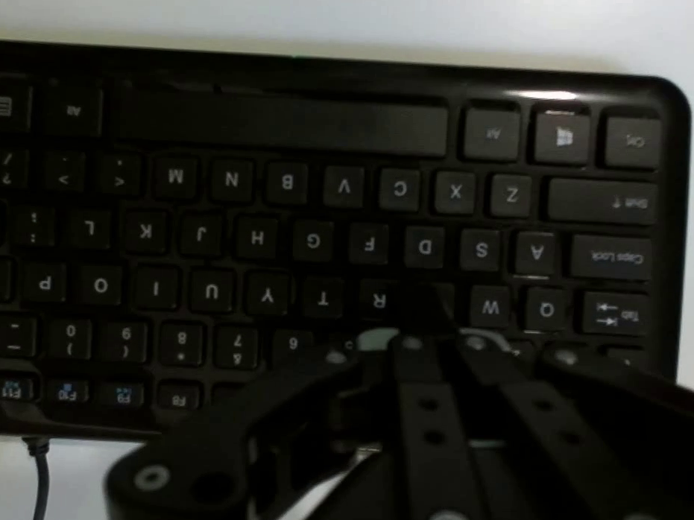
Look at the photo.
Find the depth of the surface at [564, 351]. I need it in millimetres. 124
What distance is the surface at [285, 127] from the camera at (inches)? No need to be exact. 7
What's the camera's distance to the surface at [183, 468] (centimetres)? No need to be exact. 9
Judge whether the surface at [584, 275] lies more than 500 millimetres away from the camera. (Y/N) N.
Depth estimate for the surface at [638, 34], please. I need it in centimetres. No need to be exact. 21
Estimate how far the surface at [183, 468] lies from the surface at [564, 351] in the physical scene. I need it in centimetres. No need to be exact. 8
